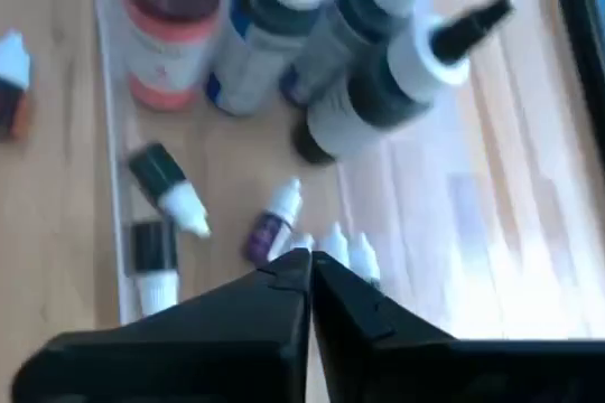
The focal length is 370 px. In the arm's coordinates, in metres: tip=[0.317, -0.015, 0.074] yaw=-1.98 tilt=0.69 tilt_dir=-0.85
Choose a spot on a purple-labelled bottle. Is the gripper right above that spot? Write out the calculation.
Purple-labelled bottle: pixel (270, 233)
Spot straight below the gripper: (245, 277)
Gap right in the image ≈ 0.009 m
Gap up in the image ≈ 0.021 m
Image right, in the arm's axes = (cos(yaw), sin(yaw)) = (cos(-1.98), sin(-1.98)) = (-0.398, -0.917)
Image up, in the arm's axes = (-sin(yaw), cos(yaw)) = (0.917, -0.398)
Move = gap right × image right + gap up × image up = 0.009 × (-0.398, -0.917) + 0.021 × (0.917, -0.398) = (0.016, -0.017) m
New position = tip + move = (0.317, -0.015) + (0.016, -0.017) = (0.333, -0.032) m
Length of the move = √(0.016² + (-0.017)²) = 0.023 m
Lined up (within 0.02 m)? 0.023 ≥ 0.02, so no
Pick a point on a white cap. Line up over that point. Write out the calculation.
White cap: pixel (7, 62)
Spot straight below the gripper: (245, 277)
Gap right in the image ≈ -0.113 m
Gap up in the image ≈ 0.089 m
Image right, in the arm's axes = (cos(yaw), sin(yaw)) = (cos(-1.98), sin(-1.98)) = (-0.398, -0.917)
Image up, in the arm's axes = (-sin(yaw), cos(yaw)) = (0.917, -0.398)
Move = gap right × image right + gap up × image up = -0.113 × (-0.398, -0.917) + 0.089 × (0.917, -0.398) = (0.127, 0.068) m
New position = tip + move = (0.317, -0.015) + (0.127, 0.068) = (0.444, 0.053) m
Length of the move = √(0.127² + 0.068²) = 0.144 m
Lined up already (within 0.02 m)? 0.144 ≥ 0.02, so no
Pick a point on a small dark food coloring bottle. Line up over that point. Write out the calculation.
Small dark food coloring bottle: pixel (415, 66)
Spot straight below the gripper: (245, 277)
Gap right in the image ≈ 0.038 m
Gap up in the image ≈ 0.071 m
Image right, in the arm's axes = (cos(yaw), sin(yaw)) = (cos(-1.98), sin(-1.98)) = (-0.398, -0.917)
Image up, in the arm's axes = (-sin(yaw), cos(yaw)) = (0.917, -0.398)
Move = gap right × image right + gap up × image up = 0.038 × (-0.398, -0.917) + 0.071 × (0.917, -0.398) = (0.050, -0.063) m
New position = tip + move = (0.317, -0.015) + (0.050, -0.063) = (0.367, -0.078) m
Length of the move = √(0.050² + (-0.063)²) = 0.080 m
Lined up already (within 0.02 m)? 0.080 ≥ 0.02, so no
